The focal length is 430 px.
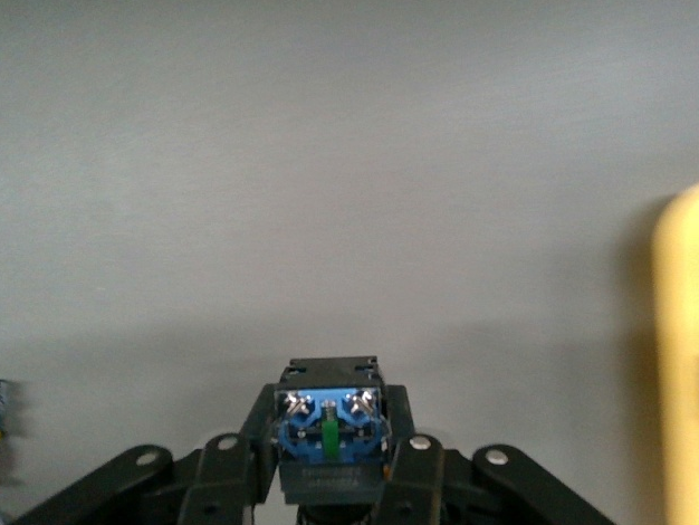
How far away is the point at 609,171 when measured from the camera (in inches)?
10.25

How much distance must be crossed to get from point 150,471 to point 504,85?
26.2 cm

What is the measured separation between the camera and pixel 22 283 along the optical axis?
0.290 m

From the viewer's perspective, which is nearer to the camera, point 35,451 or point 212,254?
point 212,254

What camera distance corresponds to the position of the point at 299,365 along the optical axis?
6.28 inches

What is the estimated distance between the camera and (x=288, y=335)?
0.285 meters

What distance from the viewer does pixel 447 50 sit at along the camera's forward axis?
25.7 centimetres

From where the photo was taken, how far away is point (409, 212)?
0.271 meters

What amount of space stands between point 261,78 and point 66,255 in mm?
173

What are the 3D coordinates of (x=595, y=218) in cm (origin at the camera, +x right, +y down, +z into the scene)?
(15.2, -2.7, 26.4)

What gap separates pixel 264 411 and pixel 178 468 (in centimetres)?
3.1

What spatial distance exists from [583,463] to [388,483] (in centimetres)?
25.5

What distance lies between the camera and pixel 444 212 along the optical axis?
10.61 inches

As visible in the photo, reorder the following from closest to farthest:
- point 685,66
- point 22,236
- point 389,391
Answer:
point 389,391
point 685,66
point 22,236

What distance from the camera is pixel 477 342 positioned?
0.279 m

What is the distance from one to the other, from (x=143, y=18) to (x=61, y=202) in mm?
128

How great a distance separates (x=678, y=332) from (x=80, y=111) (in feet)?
1.245

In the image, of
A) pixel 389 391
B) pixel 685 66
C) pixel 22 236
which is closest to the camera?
pixel 389 391

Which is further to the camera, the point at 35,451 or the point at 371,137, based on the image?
the point at 35,451

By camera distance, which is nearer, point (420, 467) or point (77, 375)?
point (420, 467)

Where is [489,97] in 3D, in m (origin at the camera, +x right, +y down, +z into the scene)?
(0.085, -0.100, 0.259)

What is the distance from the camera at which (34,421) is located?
11.92 inches

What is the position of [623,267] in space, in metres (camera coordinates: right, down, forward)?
(0.172, 0.003, 0.266)
